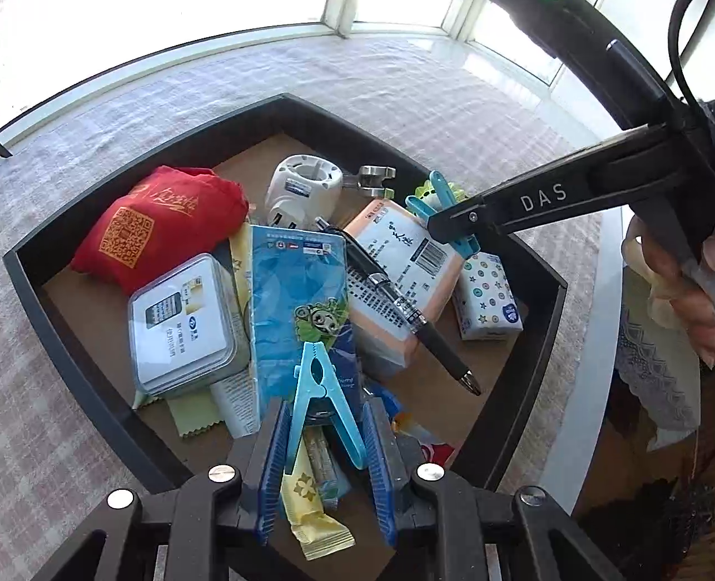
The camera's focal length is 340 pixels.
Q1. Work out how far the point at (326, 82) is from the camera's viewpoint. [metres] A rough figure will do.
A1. Close to 0.47 metres.

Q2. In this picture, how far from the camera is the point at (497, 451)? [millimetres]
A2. That's 178 millimetres.

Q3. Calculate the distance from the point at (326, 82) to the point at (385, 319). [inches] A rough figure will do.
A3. Best guess: 17 inches.

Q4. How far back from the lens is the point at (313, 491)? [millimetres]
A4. 136 millimetres from the camera.

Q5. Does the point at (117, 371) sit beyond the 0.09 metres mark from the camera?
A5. yes

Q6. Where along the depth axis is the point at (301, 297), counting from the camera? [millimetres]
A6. Around 179 millimetres.

